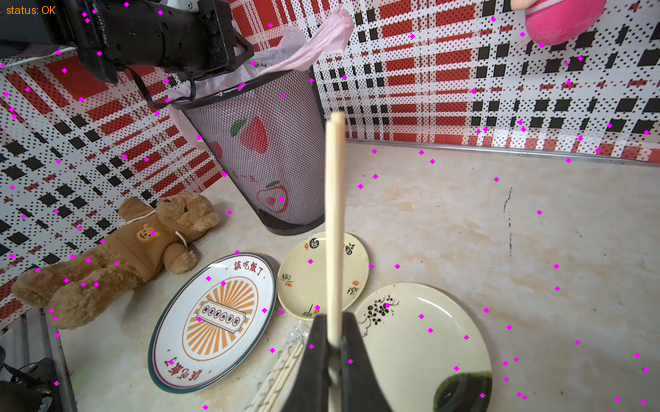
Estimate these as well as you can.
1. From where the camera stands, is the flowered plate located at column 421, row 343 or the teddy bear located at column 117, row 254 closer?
The flowered plate
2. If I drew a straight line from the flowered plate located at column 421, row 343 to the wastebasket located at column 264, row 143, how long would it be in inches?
12.8 inches
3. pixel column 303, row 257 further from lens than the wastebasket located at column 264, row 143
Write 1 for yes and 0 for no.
1
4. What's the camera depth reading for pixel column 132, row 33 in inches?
8.6 inches
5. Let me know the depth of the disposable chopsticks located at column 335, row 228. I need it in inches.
3.1 inches
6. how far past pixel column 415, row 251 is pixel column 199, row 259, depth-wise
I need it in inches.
4.5 inches
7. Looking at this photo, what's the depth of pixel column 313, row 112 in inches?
15.2 inches
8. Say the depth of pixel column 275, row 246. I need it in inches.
18.4 inches
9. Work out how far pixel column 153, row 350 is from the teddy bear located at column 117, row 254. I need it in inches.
8.4 inches
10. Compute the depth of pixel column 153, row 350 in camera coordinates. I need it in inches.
13.3 inches
